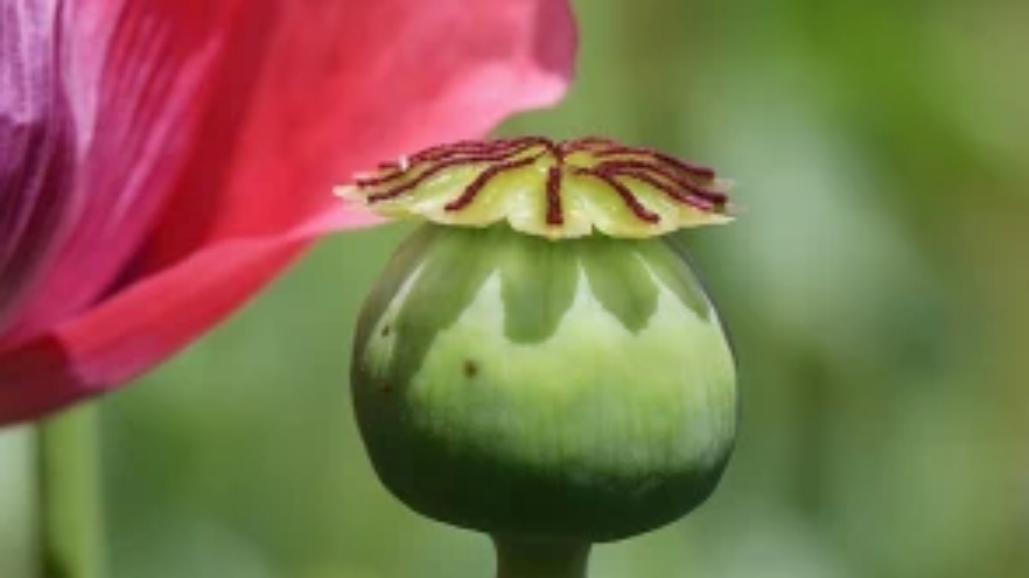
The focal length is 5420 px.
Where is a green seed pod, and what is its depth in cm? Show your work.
Pixel: (544, 341)
Edge pixels: (509, 141), (579, 541)
Size in the image = sqrt((579 - 509)^2 + (541 - 141)^2) = 406 px
Physical size: about 2.3 cm
Depth = focal length * physical size / size in the image = 5420 * 2.3 / 406 = 30.7 cm
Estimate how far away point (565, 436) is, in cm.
30.0
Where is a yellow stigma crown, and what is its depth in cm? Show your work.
Pixel: (547, 187)
Edge pixels: (348, 183), (729, 194)
Size in the image = sqrt((729 - 348)^2 + (194 - 183)^2) = 381 px
Physical size: about 2.1 cm
Depth = focal length * physical size / size in the image = 5420 * 2.1 / 381 = 29.9 cm
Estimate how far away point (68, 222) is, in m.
0.36
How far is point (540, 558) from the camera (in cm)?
30.6
